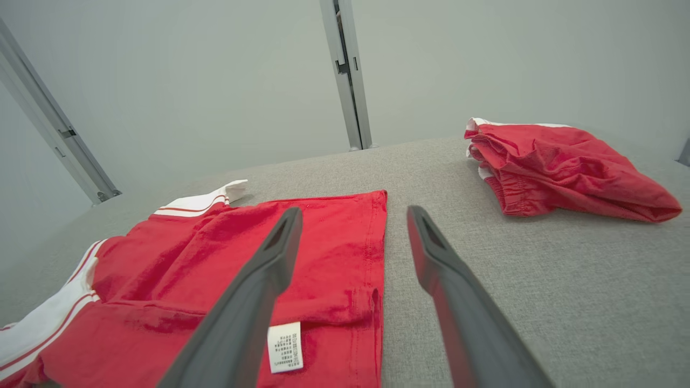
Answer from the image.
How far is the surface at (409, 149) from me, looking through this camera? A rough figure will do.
Approximately 47 centimeters.
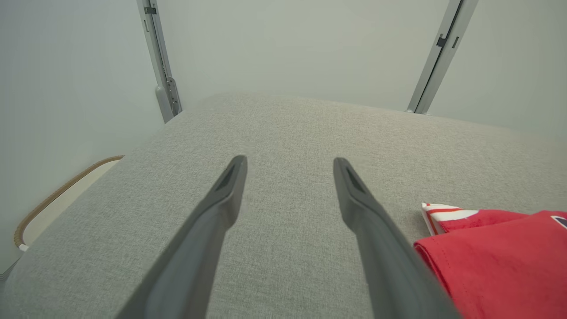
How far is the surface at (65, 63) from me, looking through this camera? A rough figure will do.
Approximately 47 centimeters.
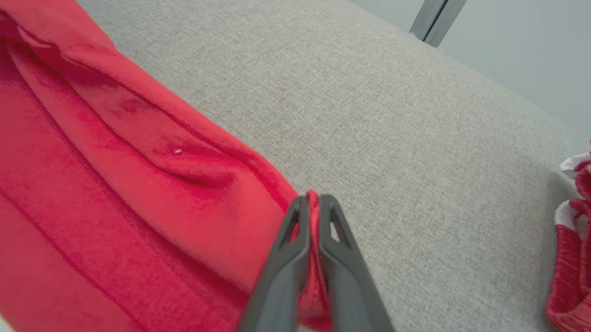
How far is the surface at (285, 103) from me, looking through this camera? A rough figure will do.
Approximately 20 centimeters.
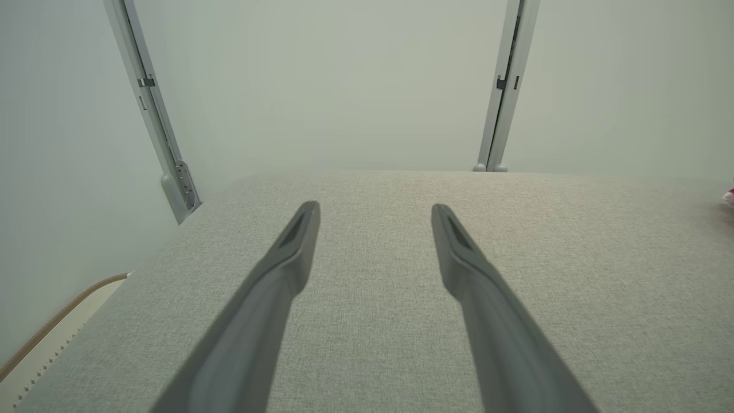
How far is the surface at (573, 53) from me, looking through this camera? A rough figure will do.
Approximately 71 centimeters.
